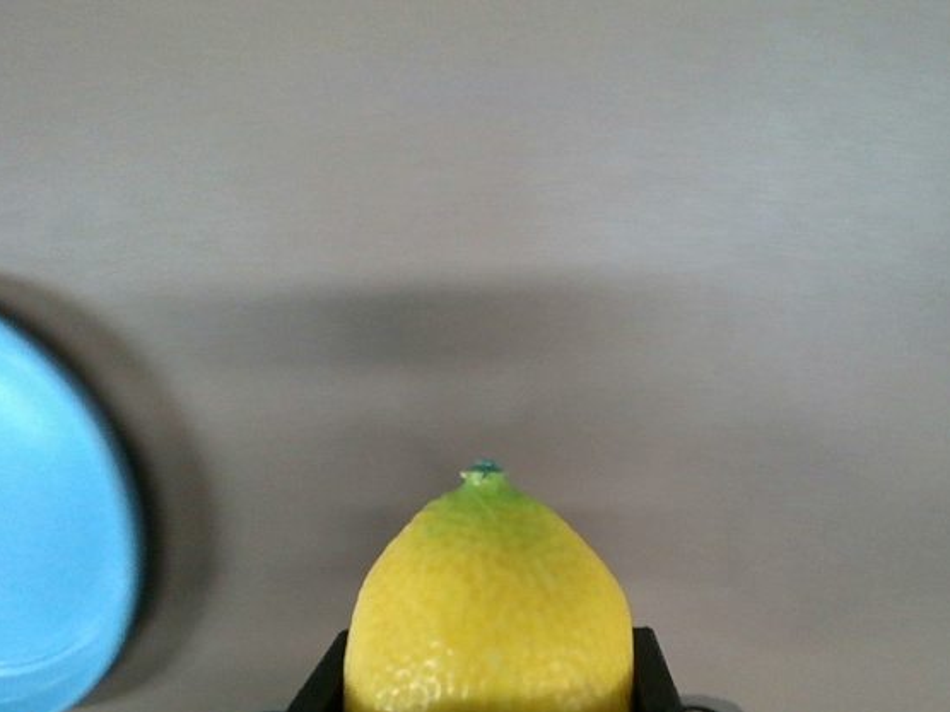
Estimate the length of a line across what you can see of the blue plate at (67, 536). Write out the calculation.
Physical size ≈ 14.2 cm
Edge pixels: (66, 369), (66, 709)
Size in pixels = 709 - 369 = 340 px
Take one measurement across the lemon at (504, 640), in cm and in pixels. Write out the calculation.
Physical size ≈ 5.6 cm
Edge pixels: (349, 640), (631, 640)
Size in pixels = 631 - 349 = 282 px
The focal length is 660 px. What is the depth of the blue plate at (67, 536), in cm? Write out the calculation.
Distance from the camera = focal length * physical size / size in pixels = 660 * 14.2 / 340 = 27.6 cm
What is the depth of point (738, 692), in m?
0.266
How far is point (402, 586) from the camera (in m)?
0.128
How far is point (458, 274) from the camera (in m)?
0.240
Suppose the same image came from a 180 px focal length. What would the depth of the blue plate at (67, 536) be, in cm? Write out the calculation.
Distance from the camera = focal length * physical size / size in pixels = 180 * 14.2 / 340 = 7.5 cm
